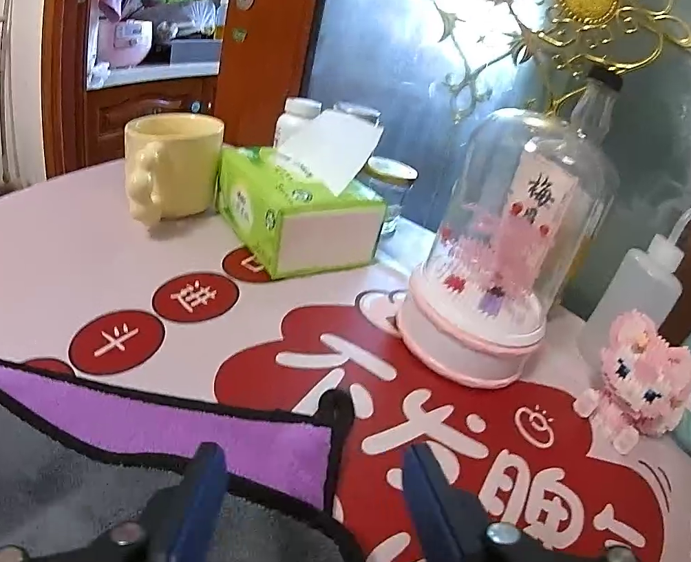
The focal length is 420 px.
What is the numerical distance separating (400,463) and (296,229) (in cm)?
17.5

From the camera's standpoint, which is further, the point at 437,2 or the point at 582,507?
the point at 437,2

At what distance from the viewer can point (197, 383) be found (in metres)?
0.220

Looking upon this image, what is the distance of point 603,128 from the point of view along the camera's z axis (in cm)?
29.6

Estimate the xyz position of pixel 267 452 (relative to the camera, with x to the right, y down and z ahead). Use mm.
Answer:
(-37, 80, 185)

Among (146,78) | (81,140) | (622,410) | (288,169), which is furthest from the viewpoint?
(146,78)

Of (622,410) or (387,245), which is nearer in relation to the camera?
(622,410)

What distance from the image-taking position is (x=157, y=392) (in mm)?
208

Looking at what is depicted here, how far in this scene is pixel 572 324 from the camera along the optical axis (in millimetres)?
376

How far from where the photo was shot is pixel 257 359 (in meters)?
0.246

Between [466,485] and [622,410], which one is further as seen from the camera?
[622,410]

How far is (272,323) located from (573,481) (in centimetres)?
22.6

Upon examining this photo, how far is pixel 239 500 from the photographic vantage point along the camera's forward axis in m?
0.145

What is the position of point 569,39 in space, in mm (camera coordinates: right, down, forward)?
(228, -253, 333)

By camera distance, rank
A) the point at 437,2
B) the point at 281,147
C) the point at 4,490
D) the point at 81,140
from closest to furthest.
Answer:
1. the point at 4,490
2. the point at 281,147
3. the point at 437,2
4. the point at 81,140

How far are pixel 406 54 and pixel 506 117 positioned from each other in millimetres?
275

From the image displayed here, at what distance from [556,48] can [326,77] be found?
11.23 inches

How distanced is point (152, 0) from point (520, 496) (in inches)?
71.08

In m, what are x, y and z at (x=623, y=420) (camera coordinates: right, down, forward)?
(0.210, 0.094, 0.250)

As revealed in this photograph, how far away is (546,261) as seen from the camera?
260 millimetres

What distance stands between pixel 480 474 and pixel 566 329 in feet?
0.708

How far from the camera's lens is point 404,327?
11.44 inches

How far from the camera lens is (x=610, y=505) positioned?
20.4 centimetres
